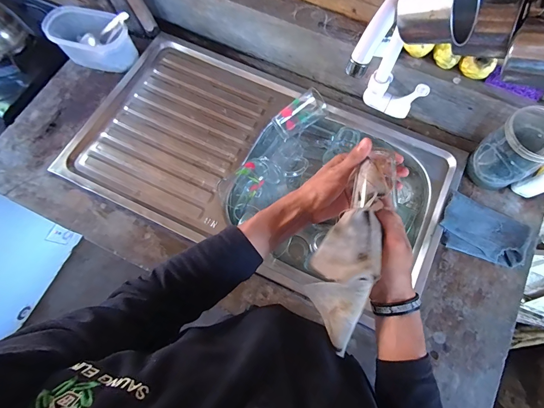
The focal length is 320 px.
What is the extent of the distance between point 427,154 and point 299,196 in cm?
36.0

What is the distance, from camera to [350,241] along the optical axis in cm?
35.2

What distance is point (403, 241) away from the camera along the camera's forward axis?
0.36m

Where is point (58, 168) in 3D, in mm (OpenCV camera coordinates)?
(-422, -71, 686)

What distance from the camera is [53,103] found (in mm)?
757

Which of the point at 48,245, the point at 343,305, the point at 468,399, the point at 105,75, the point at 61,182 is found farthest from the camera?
the point at 48,245

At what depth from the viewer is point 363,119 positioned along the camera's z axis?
2.224 feet

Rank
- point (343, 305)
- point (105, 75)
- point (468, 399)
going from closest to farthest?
point (343, 305)
point (468, 399)
point (105, 75)

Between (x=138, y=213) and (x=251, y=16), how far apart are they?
1.514ft

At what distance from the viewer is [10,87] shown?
81.2cm

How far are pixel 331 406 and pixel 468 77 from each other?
57.1 cm

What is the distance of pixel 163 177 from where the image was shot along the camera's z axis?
2.208 ft

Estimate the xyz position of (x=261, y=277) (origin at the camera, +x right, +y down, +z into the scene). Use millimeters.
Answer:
(-16, 136, 596)

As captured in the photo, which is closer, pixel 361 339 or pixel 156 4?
pixel 361 339

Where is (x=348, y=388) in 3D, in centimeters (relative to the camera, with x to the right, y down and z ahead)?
(7.9, 18.9, 32.1)

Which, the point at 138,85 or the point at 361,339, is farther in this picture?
the point at 138,85

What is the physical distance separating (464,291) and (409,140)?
0.31m

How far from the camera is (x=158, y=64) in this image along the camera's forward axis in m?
0.78

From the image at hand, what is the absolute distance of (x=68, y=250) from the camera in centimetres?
149.9

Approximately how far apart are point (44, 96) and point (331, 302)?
0.78 meters

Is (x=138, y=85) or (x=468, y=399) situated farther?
(x=138, y=85)

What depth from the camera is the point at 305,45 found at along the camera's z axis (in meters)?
0.66

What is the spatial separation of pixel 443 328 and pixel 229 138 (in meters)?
0.55
